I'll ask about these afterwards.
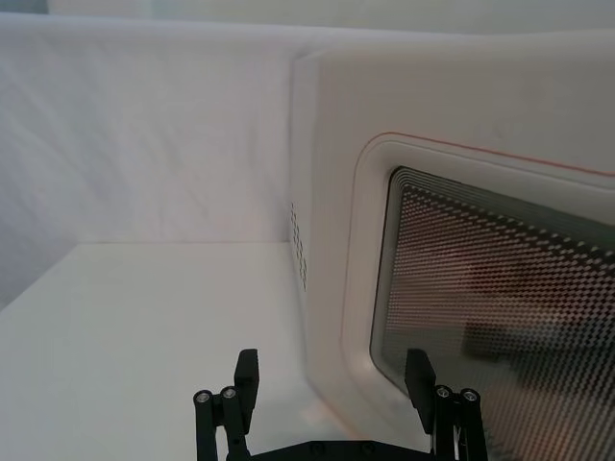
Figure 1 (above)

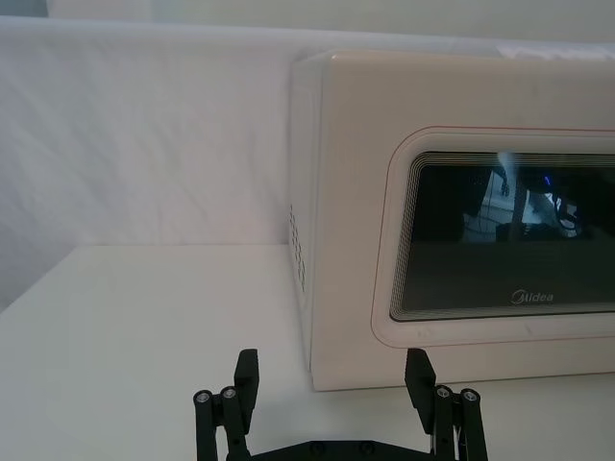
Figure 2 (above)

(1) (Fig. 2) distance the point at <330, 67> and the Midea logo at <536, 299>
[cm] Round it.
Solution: 23
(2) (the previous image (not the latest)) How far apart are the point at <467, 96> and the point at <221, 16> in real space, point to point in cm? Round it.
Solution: 52
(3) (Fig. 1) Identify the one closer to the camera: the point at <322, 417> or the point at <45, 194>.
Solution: point at <322, 417>
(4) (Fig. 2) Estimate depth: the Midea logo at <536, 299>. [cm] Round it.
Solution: 29
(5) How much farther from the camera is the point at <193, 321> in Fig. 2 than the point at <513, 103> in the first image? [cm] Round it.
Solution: 27
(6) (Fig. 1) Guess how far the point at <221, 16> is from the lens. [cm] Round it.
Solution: 55
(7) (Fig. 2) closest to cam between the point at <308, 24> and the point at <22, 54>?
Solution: point at <22, 54>
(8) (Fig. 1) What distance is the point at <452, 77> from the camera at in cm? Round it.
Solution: 14
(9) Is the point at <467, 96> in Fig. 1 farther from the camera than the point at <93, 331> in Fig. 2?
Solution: No
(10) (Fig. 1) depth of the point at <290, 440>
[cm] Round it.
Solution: 26
